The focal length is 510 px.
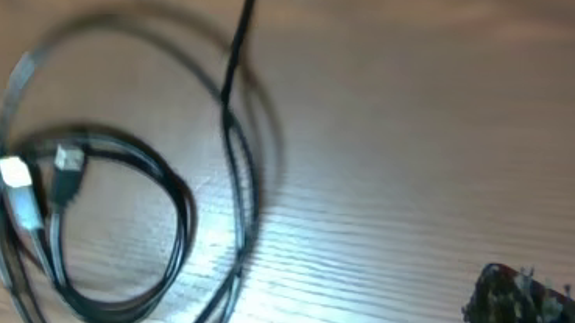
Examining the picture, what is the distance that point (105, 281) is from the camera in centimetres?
27.8

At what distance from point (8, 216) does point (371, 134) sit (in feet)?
0.686

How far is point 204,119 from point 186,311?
107mm

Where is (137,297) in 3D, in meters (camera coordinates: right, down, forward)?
(-0.084, 0.077, 0.278)

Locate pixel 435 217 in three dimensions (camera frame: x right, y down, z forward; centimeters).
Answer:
(6.7, 2.6, 25.1)

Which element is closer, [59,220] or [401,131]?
[401,131]

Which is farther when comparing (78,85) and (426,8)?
(78,85)

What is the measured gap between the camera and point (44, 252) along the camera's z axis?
0.278 meters

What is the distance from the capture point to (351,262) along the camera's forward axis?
0.260m

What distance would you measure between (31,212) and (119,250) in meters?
0.054

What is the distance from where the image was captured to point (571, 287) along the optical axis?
251mm

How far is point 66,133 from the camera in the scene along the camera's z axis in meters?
0.262

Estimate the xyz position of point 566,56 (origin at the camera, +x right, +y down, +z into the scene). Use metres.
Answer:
(0.115, -0.044, 0.230)

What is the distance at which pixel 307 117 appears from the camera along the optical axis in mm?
247

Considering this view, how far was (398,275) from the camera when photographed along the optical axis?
0.849 ft

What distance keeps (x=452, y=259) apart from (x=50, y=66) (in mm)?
225

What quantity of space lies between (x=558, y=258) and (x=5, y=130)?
0.286 m

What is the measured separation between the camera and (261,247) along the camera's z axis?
0.864 feet

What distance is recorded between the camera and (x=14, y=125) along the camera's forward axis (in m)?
0.264

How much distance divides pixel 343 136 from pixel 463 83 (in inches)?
2.22

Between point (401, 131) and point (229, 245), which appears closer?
point (401, 131)
